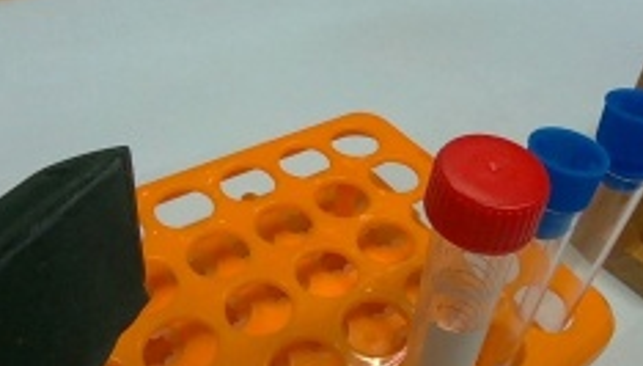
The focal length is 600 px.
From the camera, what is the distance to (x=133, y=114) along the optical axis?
0.301 m

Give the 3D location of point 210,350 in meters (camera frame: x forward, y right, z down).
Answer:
(0.158, -0.028, 0.043)

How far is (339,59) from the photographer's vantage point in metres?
0.357

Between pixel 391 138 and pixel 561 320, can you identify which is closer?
pixel 561 320

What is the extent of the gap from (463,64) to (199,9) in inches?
6.86

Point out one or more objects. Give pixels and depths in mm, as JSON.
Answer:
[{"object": "red-capped tube", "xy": [487, 196], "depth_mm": 96}]

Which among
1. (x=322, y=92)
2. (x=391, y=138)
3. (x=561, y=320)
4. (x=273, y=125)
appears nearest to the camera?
(x=561, y=320)

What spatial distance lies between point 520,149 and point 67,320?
0.253ft

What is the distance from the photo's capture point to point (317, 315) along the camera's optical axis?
0.164m

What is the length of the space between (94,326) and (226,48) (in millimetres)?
296

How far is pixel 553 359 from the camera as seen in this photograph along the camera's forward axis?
0.157 metres

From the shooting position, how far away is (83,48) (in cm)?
34.3

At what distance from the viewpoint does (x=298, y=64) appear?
1.147ft

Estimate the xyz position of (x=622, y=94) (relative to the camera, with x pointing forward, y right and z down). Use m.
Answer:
(0.128, 0.068, -0.020)

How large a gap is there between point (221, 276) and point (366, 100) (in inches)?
6.84

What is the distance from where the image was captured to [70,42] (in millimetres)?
345

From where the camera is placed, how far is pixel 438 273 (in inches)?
4.46

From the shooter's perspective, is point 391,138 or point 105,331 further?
point 391,138
